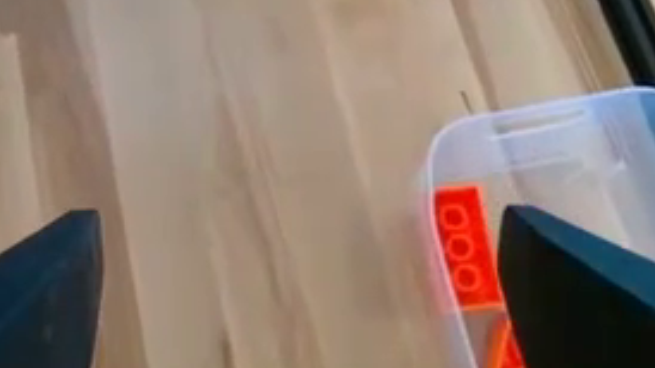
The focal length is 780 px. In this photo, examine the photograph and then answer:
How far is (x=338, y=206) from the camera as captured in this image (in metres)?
0.451

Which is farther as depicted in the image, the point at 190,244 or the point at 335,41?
the point at 335,41

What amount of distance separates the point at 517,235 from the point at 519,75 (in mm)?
411

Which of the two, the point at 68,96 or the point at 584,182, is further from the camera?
the point at 584,182

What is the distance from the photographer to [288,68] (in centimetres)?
47.0

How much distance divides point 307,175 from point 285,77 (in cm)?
6.3

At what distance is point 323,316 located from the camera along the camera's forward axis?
43.2 cm

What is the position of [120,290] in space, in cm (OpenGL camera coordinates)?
(-11.2, -5.7, -41.4)

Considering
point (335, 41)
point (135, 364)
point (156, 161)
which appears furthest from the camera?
point (335, 41)

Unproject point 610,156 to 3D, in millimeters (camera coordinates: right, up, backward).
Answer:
(169, 18, -493)

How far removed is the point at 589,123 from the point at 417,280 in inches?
5.67

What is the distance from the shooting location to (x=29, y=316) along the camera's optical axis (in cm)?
7.7

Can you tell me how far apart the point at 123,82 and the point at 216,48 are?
60 millimetres

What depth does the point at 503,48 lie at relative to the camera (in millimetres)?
503

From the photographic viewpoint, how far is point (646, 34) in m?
0.505

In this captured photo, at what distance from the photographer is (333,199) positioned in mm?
452

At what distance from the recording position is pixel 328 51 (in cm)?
47.8

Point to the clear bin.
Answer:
[625,192]
